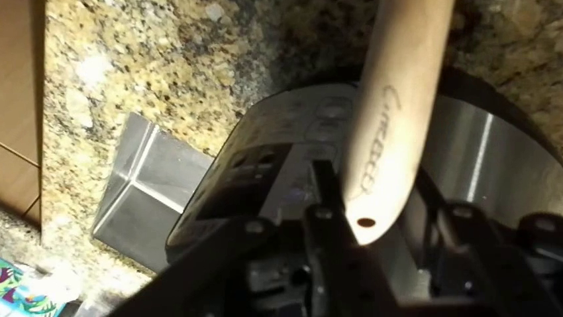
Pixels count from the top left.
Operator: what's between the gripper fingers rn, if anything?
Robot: a pale wooden utensil handle
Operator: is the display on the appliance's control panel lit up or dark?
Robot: The display looks dark.
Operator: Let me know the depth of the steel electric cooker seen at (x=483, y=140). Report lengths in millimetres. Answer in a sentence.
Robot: The steel electric cooker seen at (x=483, y=140) has a depth from the camera of 250 mm.
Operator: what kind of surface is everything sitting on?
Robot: It's a speckled tan and black stone countertop, probably granite.
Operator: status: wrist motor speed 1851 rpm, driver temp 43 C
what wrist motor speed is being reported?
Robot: The wrist motor speed is 1851 rpm.
